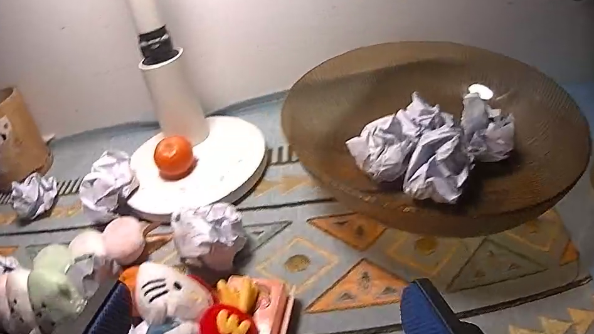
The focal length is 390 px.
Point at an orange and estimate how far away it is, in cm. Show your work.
Location: (173, 155)
Endpoints: (168, 136), (180, 178)
Span in pixels = √((180 − 168)² + (178 − 136)²) = 44 px
Real span ≈ 4.2 cm
Distance from the camera = focal length × real span ÷ span in pixels = 390 × 4.2 ÷ 44 = 37.2 cm
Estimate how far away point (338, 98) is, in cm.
38.7
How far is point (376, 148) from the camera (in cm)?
31.4
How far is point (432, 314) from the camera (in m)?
0.092
